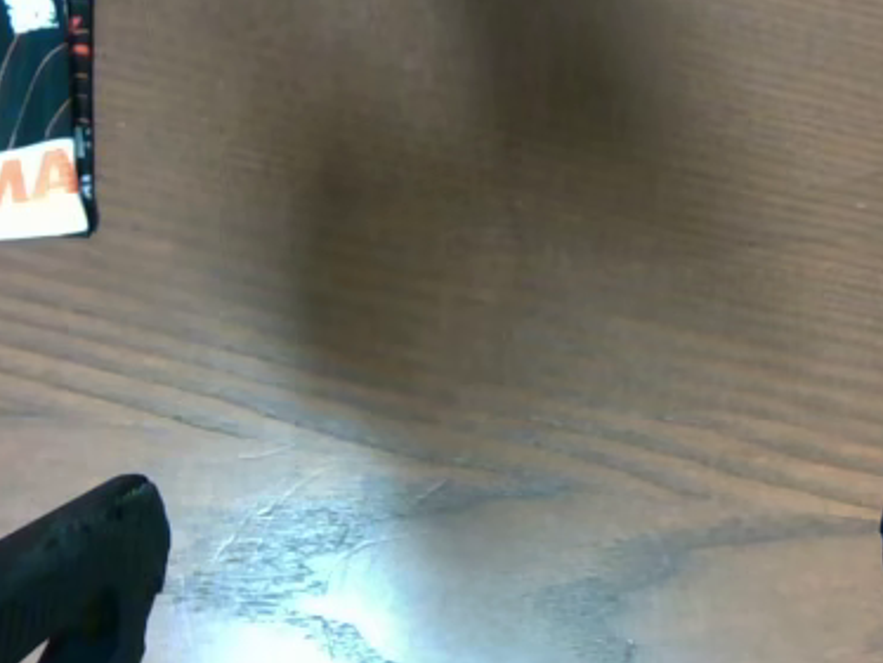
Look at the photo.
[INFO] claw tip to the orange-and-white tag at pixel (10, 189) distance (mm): 180
